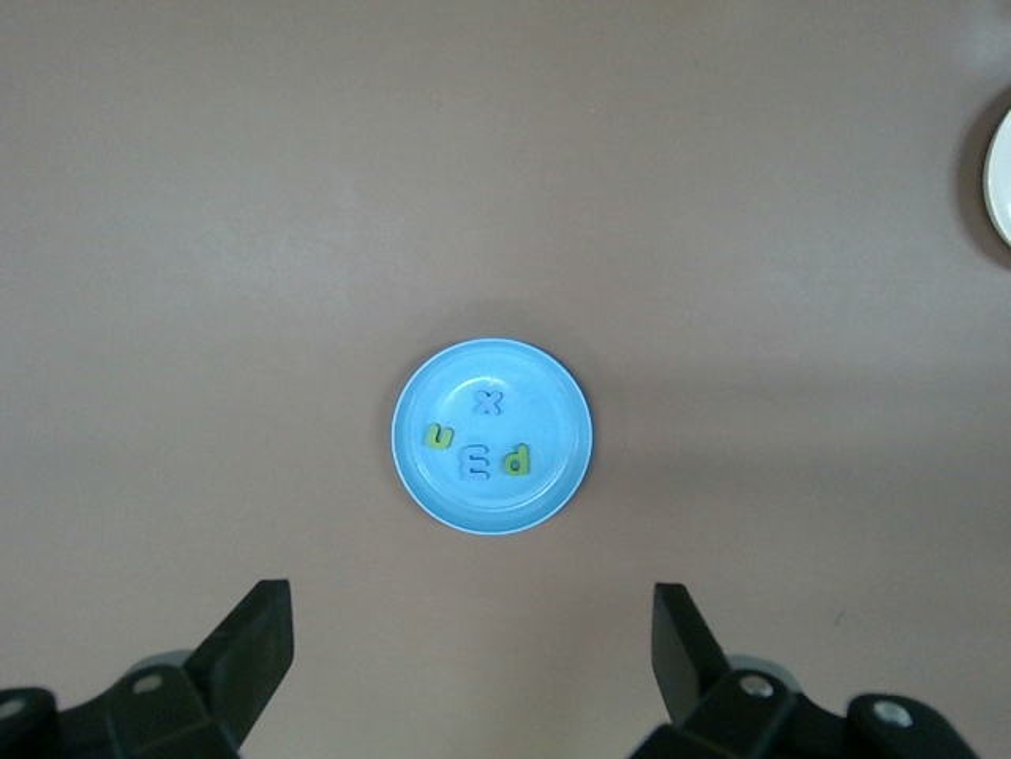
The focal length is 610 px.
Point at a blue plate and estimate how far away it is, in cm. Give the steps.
Position in the image: (493, 430)
Edge pixels: (392, 436), (591, 436)
Size in the image = 591 - 392 = 199 px
Real size ≈ 19.9 cm
Depth = focal length · real size / size in the image = 610 · 19.9 / 199 = 61.0 cm
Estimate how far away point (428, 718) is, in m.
0.671
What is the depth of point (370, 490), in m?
0.639
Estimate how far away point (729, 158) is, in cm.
60.8
